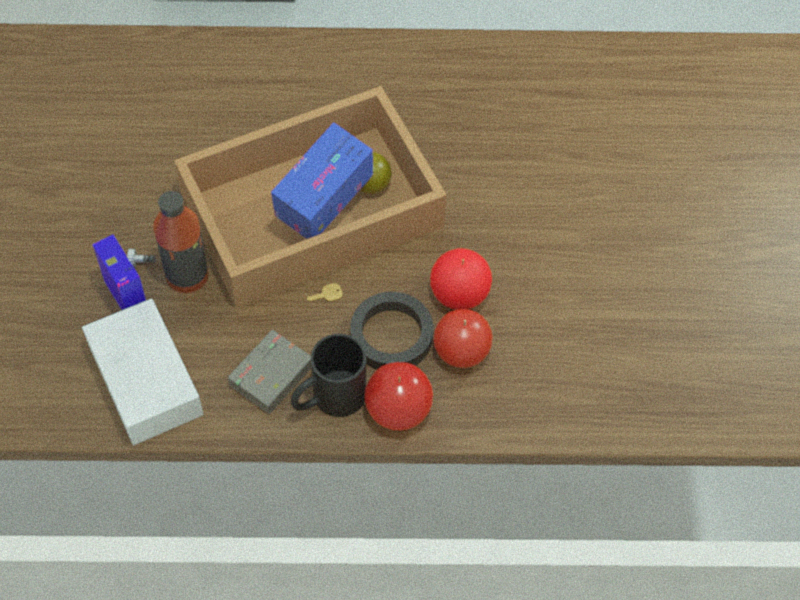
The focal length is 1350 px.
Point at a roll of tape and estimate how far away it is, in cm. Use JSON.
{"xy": [398, 305], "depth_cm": 172.9}
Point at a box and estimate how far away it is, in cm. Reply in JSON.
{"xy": [143, 371], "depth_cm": 163.4}
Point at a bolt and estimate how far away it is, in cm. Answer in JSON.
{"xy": [139, 258], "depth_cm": 175.9}
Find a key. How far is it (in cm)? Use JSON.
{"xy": [328, 293], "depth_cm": 175.1}
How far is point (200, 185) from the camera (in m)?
1.817
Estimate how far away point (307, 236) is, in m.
1.740
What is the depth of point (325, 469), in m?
2.575
